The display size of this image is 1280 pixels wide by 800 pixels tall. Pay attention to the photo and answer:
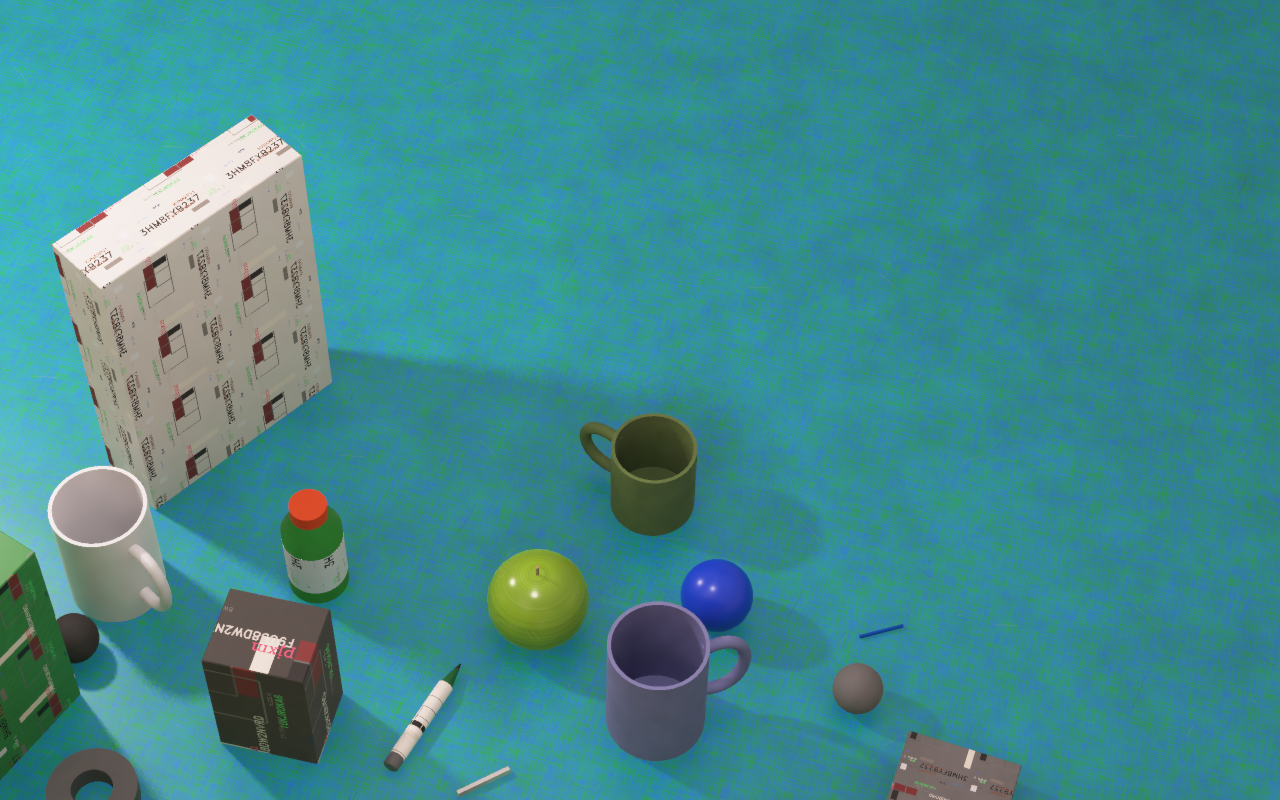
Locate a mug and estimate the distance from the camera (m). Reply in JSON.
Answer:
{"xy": [117, 564], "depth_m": 1.941}

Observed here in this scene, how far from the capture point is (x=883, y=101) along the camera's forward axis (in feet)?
7.752

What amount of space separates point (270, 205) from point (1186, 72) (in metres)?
0.947

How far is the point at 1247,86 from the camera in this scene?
2.383m

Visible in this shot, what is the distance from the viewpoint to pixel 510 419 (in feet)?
6.992

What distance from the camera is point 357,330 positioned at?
2186 millimetres

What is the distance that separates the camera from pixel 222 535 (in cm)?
205.5

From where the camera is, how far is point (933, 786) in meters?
1.895

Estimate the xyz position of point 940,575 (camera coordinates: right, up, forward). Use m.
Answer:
(0.246, -0.144, 2.043)

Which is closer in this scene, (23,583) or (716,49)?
(23,583)

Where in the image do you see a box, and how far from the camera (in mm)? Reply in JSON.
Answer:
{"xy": [273, 675], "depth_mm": 1833}

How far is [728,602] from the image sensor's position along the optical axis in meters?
1.966

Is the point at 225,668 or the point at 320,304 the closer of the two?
the point at 225,668

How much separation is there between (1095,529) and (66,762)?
851 mm

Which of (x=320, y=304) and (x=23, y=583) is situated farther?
(x=320, y=304)

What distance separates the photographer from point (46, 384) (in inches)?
84.45

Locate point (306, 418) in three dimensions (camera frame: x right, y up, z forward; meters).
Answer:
(-0.284, -0.016, 2.128)

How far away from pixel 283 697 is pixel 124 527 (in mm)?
257

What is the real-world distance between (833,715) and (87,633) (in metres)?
0.589
